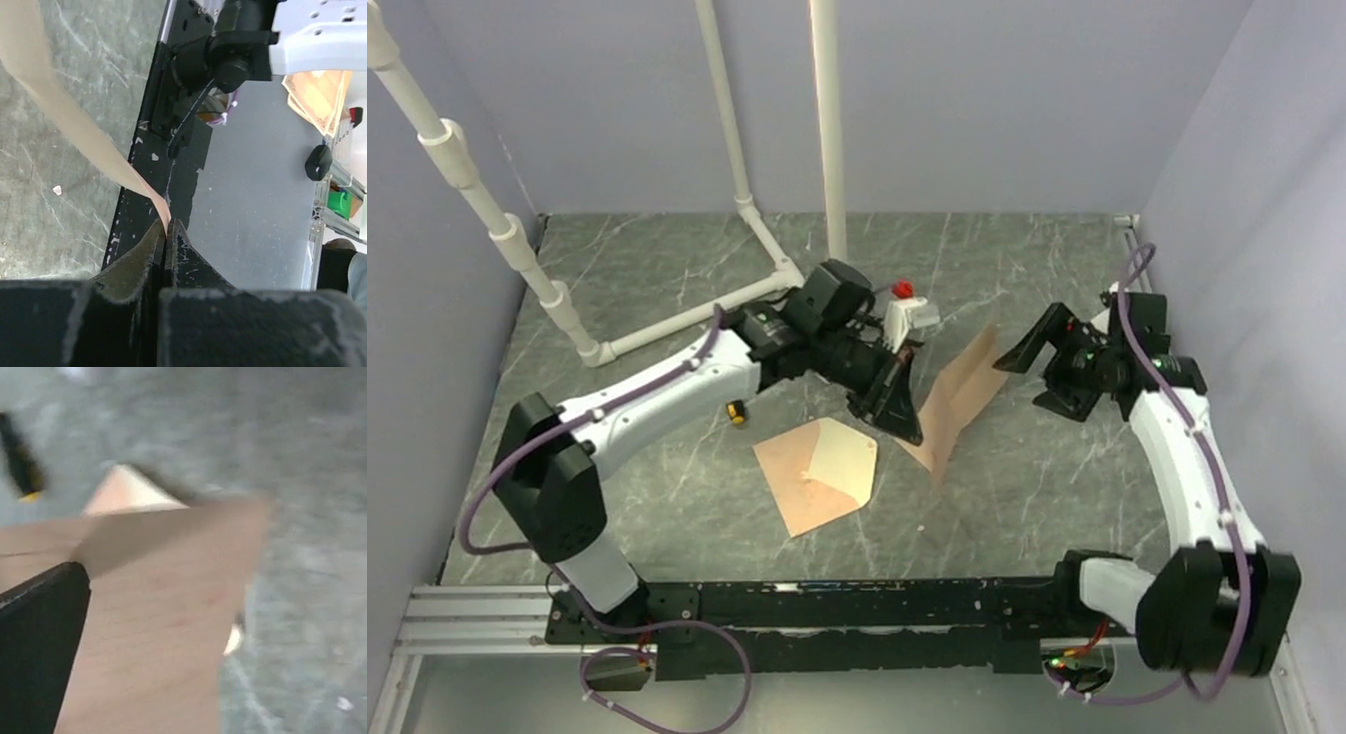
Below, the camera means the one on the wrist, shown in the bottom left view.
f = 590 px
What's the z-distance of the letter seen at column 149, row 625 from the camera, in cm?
About 19.3 cm from the camera.
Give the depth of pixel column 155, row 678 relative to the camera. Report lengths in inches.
Looks like 8.6 in.
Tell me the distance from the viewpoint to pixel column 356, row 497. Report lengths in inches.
About 12.0 in from the camera.
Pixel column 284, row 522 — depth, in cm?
I'd say 35.1 cm.
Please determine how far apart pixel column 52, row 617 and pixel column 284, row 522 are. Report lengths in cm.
Around 23.5 cm, point to point.
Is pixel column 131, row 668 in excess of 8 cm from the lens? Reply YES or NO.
YES
